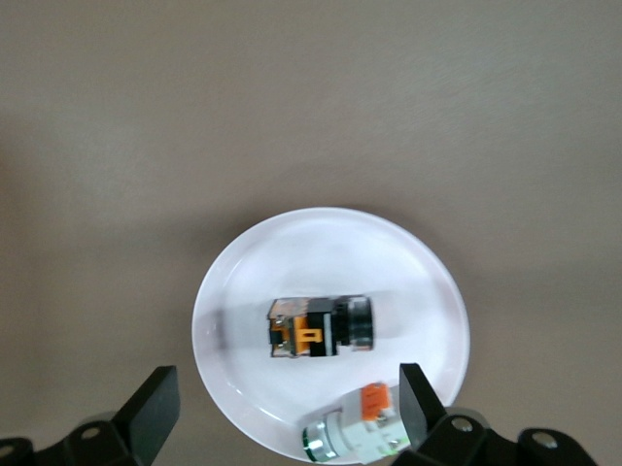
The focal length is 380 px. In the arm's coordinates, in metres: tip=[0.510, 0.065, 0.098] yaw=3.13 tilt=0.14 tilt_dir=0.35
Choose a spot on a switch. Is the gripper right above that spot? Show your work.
Switch: pixel (320, 327)
Spot straight below the gripper: (309, 312)
Offset right in the picture ≈ 0.007 m
Offset up in the picture ≈ -0.009 m
Picture right, in the arm's axes = (cos(yaw), sin(yaw)) = (cos(3.13), sin(3.13)) = (-1.000, 0.012)
Picture up, in the arm's axes = (-sin(yaw), cos(yaw)) = (-0.012, -1.000)
Move = offset right * picture right + offset up * picture up = 0.007 * (-1.000, 0.012) + (-0.009) * (-0.012, -1.000) = (-0.007, 0.009) m
Target = tip + move = (0.510, 0.065) + (-0.007, 0.009) = (0.503, 0.074) m
Distance to move = sqrt((-0.007)^2 + 0.009^2) = 0.011 m
Lined up (within 0.02 m)? 0.011 < 0.02, so yes
